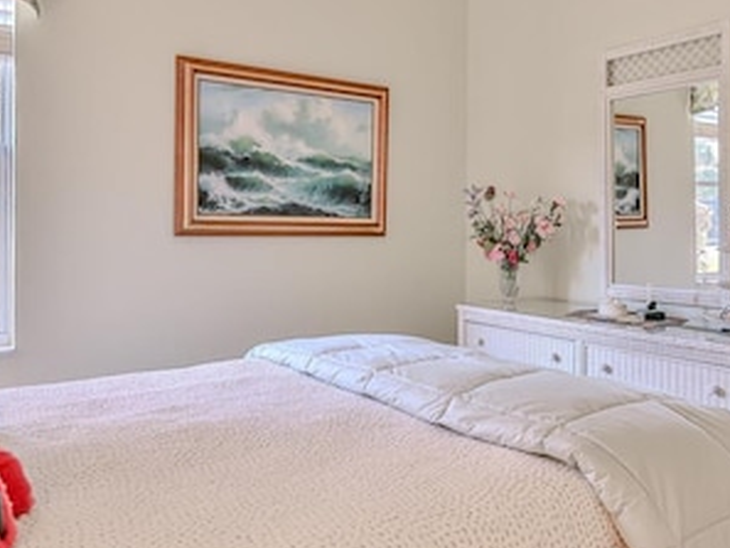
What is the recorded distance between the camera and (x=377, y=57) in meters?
3.68

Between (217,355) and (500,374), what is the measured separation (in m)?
1.91

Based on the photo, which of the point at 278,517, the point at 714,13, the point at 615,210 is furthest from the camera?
the point at 615,210

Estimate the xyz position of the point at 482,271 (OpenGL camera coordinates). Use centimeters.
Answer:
(69, 2, -394)

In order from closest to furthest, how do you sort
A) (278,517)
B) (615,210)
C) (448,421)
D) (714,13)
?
1. (278,517)
2. (448,421)
3. (714,13)
4. (615,210)

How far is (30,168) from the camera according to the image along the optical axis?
112 inches

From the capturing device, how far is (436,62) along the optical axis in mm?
3897

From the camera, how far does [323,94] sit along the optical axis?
11.4 ft

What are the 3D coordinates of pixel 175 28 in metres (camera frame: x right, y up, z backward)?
(-0.80, 1.08, -3.11)

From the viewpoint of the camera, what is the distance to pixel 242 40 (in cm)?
327

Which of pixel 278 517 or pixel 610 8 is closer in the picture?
pixel 278 517

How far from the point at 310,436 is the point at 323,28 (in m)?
2.54

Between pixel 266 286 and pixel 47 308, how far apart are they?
92 centimetres

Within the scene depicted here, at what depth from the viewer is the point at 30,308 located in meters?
2.87

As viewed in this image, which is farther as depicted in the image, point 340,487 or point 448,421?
point 448,421

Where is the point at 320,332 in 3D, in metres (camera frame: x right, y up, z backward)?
(-0.20, -0.29, -3.56)

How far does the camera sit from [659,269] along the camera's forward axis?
2.97 meters

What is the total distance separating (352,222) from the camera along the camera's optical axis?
3.62 metres

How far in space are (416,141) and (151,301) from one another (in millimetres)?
1633

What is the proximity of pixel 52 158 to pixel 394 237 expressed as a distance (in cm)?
166

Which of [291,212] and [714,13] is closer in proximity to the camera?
[714,13]

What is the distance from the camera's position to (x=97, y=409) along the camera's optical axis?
69.9 inches

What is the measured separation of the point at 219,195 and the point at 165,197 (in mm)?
237
